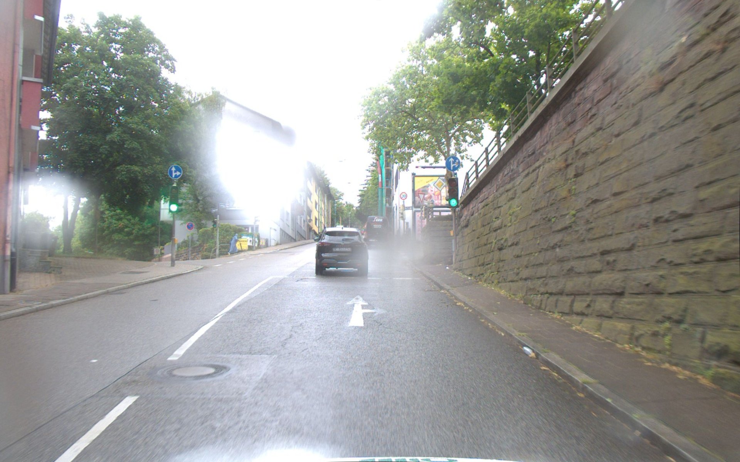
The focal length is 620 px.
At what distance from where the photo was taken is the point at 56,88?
34.7m

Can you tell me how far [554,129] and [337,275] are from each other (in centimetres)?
978

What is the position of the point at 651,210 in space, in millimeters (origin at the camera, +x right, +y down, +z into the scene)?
(3499, -205, 7905)

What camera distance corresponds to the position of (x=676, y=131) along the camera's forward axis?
25.1 feet

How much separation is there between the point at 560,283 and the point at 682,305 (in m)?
4.03

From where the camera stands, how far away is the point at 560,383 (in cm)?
648

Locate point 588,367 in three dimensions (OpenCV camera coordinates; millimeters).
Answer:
(2352, 1480, 6900)

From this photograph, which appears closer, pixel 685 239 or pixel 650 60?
pixel 685 239

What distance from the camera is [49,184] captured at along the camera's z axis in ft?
114

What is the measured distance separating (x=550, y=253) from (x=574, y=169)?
5.15 ft

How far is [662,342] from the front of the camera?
709 cm

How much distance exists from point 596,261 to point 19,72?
46.5 feet

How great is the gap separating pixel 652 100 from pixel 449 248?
1983 cm

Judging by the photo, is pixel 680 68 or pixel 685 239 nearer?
pixel 685 239

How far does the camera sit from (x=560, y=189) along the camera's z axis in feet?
38.6

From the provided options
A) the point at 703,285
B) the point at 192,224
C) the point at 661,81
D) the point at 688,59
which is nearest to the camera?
the point at 703,285

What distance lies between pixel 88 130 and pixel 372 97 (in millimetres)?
14369

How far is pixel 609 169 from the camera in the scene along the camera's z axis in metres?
9.59

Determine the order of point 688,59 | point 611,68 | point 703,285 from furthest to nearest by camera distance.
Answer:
point 611,68
point 688,59
point 703,285

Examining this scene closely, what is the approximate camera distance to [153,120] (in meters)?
30.9

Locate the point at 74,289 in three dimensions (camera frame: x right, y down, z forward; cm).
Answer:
(-774, 152, 1594)

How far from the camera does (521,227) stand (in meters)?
14.3

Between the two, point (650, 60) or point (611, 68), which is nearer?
point (650, 60)
